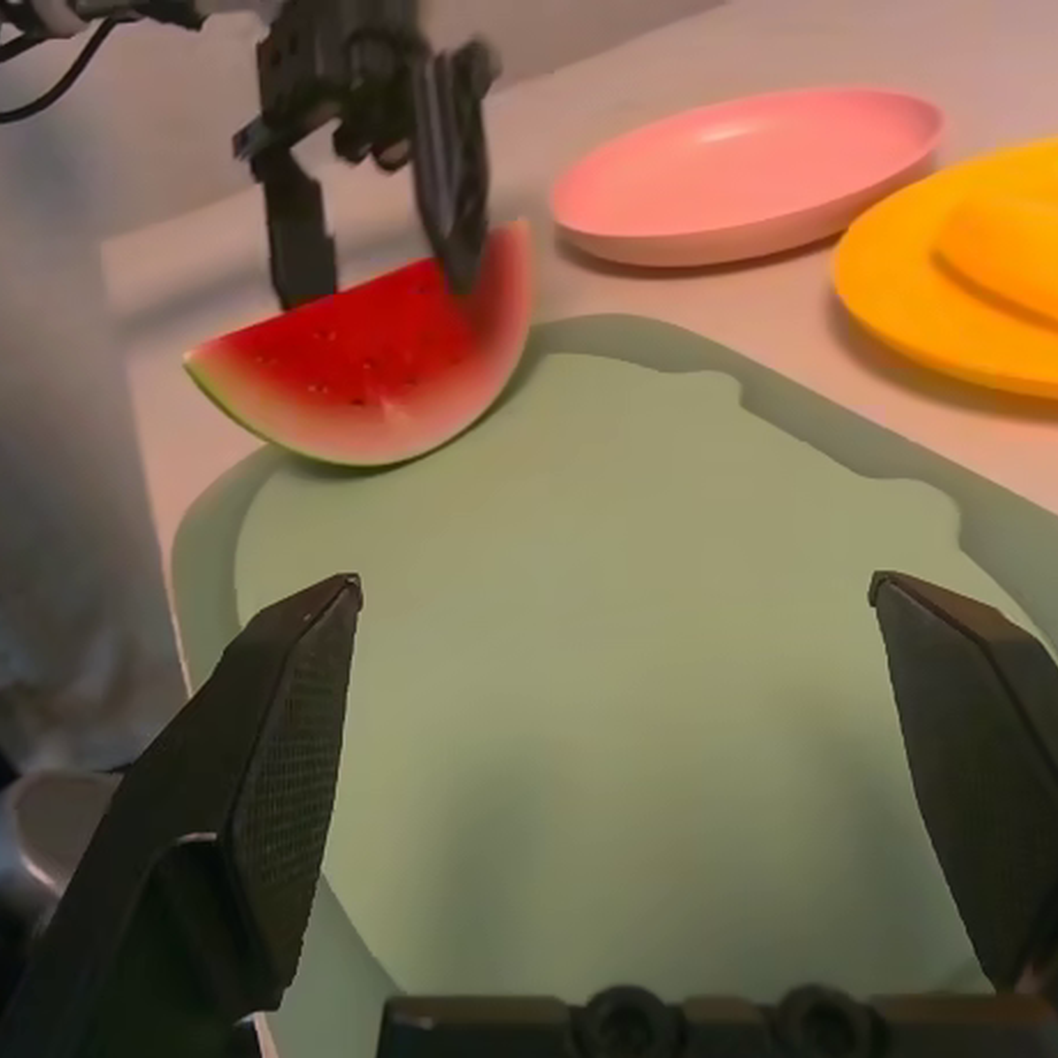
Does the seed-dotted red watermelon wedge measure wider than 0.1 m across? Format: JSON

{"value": false}

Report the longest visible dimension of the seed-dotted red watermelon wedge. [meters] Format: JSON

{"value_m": 0.112}

